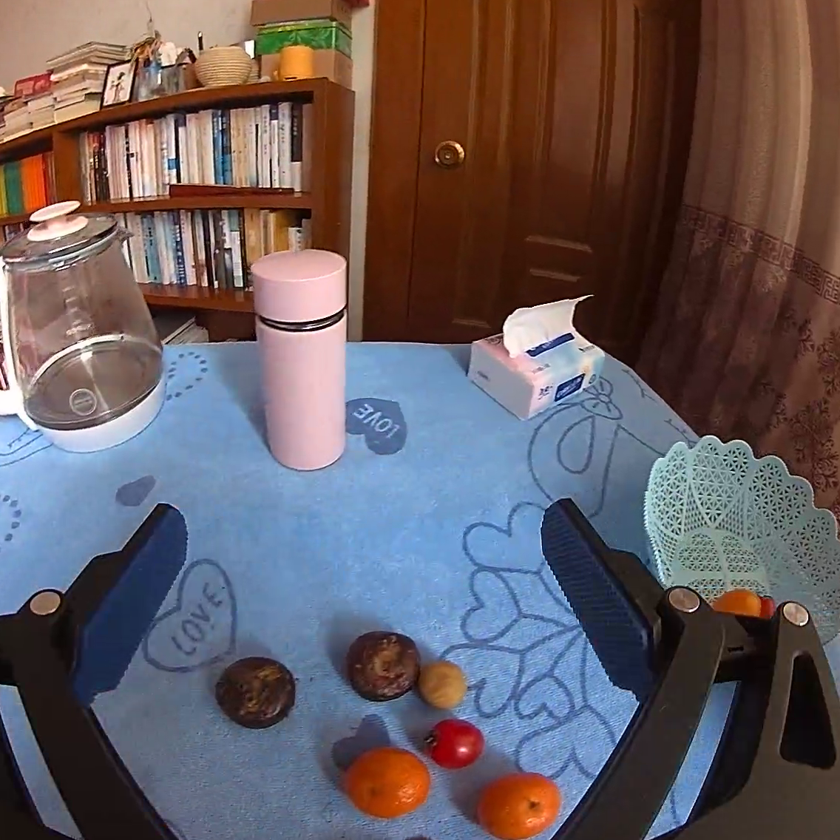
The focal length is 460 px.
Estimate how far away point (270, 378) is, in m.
0.32
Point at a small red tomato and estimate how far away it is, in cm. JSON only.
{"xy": [456, 742], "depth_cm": 16.3}
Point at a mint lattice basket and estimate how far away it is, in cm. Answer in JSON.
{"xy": [727, 517], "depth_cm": 28.8}
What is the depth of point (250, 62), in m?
0.85
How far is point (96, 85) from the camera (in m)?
0.88
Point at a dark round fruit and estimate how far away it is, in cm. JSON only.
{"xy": [255, 688], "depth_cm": 18.5}
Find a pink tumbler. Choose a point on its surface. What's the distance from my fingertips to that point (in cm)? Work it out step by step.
Where the fingertips would meet: pixel (363, 495), depth ≈ 13.1 cm
Pink tumbler: pixel (300, 290), depth ≈ 27.8 cm
Forward = object depth - fingertip depth = 27.8 - 13.1 = 14.7 cm
Right of the fingertips ≈ -3.9 cm
Down from the fingertips ≈ -8.8 cm
Distance = √(forward² + right² + down²) = √(14.7² + (-3.9)² + (-8.8)²) = 17.6 cm
